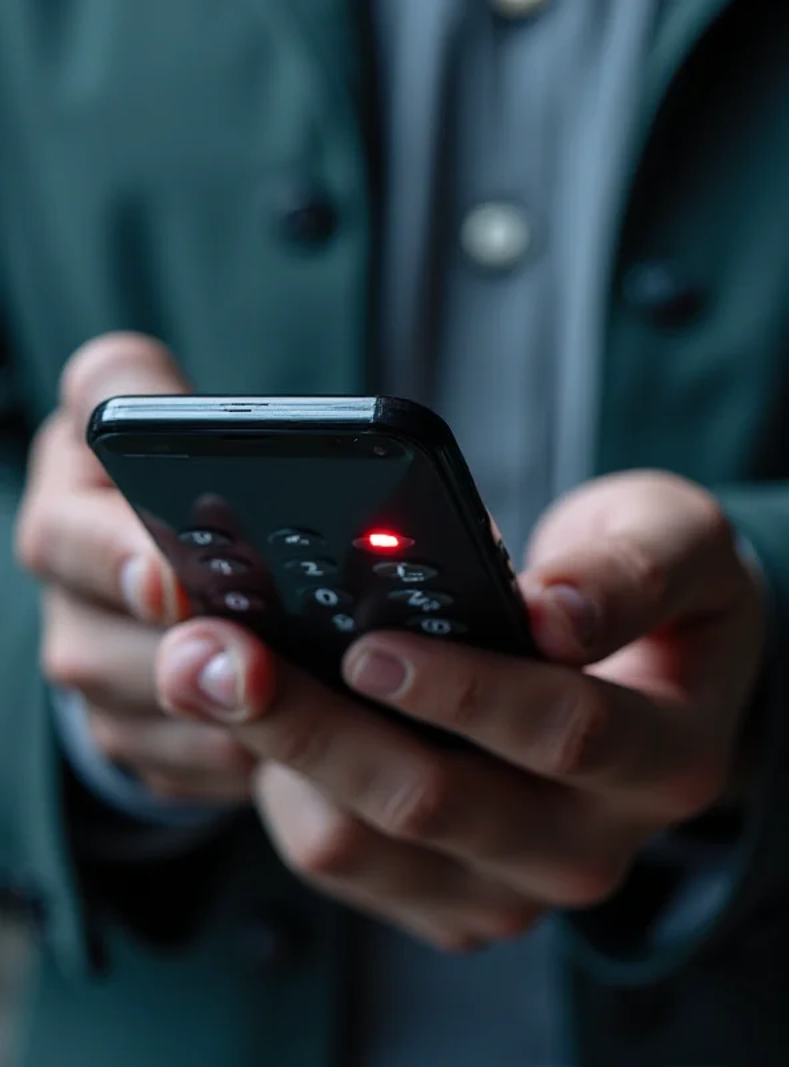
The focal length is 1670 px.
Q: Compute the depth of the black mobile phone at (316, 520) in camera coordinates. (in millimetres) Roughly is fine.
A: 326mm
